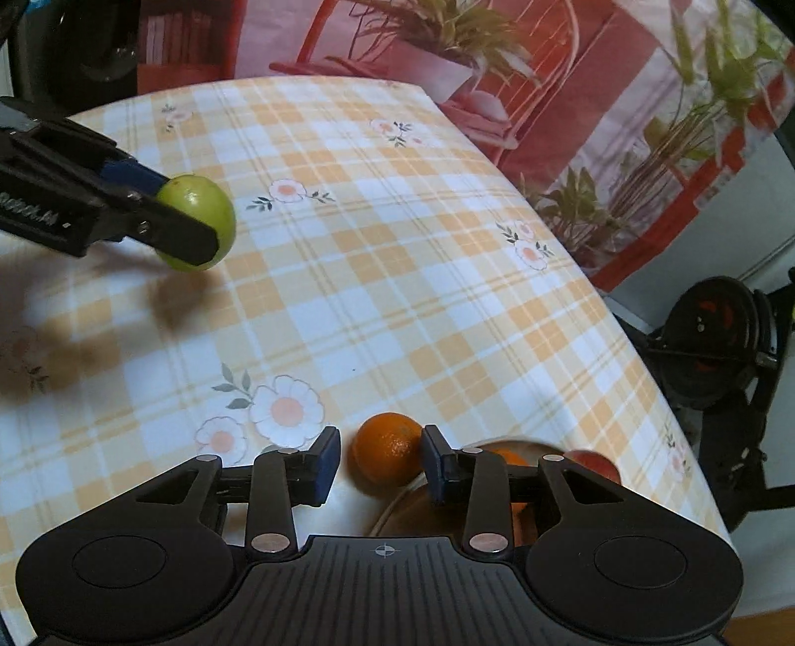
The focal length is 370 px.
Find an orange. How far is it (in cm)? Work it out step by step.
Location: (385, 447)
Edge pixels: (386, 485), (387, 412)
Size in pixels = √((387 - 386)² + (485 - 412)²) = 73 px
Physical size ≈ 3.1 cm
Distance = focal length × physical size / size in pixels = 370 × 3.1 / 73 = 15.7 cm
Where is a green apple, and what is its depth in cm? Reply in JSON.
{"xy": [197, 196], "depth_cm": 14.3}
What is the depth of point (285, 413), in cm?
18.8
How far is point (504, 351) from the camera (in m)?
0.259
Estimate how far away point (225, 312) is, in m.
0.203
